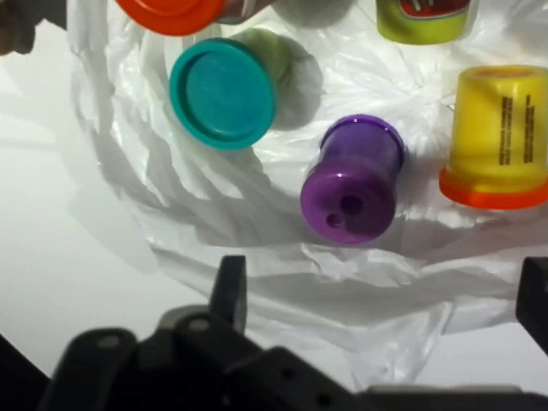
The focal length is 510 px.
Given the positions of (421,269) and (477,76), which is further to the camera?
(421,269)

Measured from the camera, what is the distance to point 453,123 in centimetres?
23.4

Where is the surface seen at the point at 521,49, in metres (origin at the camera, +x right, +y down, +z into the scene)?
(0.112, -0.070, 0.227)

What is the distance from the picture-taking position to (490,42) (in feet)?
0.752

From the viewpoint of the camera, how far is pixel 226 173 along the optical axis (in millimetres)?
276

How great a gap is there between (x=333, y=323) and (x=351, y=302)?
1.5 cm

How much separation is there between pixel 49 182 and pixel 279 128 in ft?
0.628

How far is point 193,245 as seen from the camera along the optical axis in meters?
0.237

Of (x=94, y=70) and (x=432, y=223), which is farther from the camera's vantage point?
(x=432, y=223)

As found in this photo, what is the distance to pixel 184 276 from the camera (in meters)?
0.238

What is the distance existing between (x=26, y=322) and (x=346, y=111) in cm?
38.8

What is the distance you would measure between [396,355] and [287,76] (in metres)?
0.145

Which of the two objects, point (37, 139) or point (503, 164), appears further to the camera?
point (37, 139)

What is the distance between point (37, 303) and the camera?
470mm

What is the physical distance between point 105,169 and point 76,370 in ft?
0.570

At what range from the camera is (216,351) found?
0.105m

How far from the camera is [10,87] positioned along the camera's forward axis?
340mm

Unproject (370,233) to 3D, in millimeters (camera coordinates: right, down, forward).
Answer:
(46, 14, 243)

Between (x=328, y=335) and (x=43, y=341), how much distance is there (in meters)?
0.379

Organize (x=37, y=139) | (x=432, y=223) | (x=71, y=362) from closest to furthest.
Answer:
1. (x=71, y=362)
2. (x=432, y=223)
3. (x=37, y=139)

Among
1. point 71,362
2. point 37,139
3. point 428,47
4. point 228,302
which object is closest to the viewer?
point 71,362

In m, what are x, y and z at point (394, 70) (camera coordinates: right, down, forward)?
(0.060, -0.067, 0.251)

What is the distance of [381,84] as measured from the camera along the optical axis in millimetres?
257
